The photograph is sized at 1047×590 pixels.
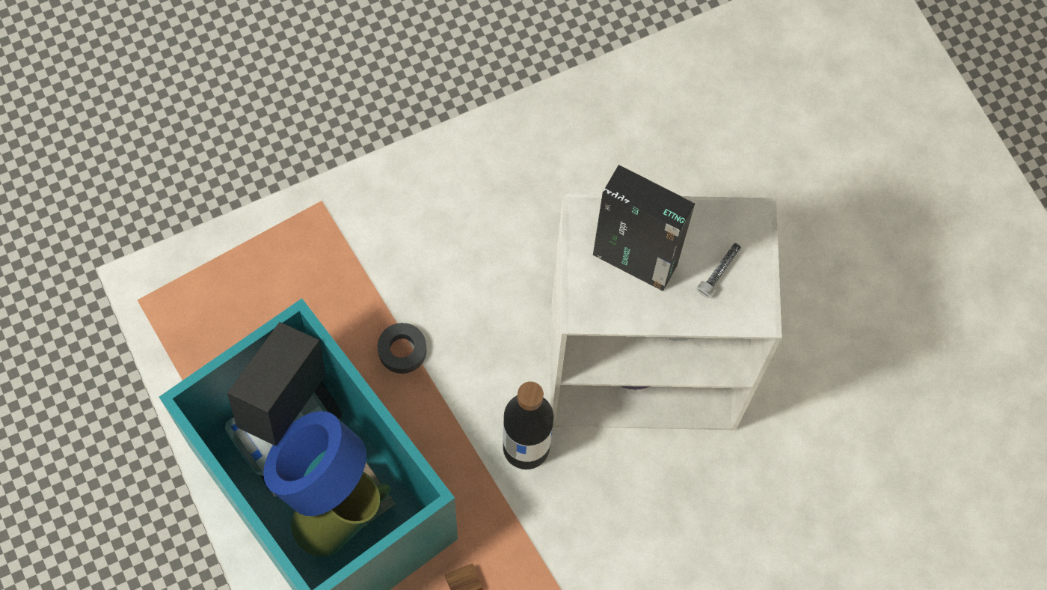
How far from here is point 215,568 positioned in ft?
9.053

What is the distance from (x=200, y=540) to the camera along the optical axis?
9.102 feet

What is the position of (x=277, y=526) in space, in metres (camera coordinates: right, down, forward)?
(-0.307, 0.288, 2.153)

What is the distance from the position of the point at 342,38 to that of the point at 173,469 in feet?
2.724

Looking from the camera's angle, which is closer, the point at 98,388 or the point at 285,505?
the point at 285,505

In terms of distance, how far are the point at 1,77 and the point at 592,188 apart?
1.270 meters

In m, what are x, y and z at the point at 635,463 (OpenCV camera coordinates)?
(0.142, 0.213, 2.196)

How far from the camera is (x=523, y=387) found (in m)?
1.986

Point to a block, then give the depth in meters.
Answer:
[277,383], 1.960 meters

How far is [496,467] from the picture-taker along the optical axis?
86.23 inches

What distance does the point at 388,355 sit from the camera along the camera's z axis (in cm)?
221.6

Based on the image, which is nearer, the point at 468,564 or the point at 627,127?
the point at 468,564

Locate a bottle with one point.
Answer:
[527,427]

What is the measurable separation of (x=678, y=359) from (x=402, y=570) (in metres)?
0.419

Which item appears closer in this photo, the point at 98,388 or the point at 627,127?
the point at 627,127

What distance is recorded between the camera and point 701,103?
7.784 feet

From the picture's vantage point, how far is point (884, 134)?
7.749 feet

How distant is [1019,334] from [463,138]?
2.568 ft

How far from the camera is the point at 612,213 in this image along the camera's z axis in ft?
5.798
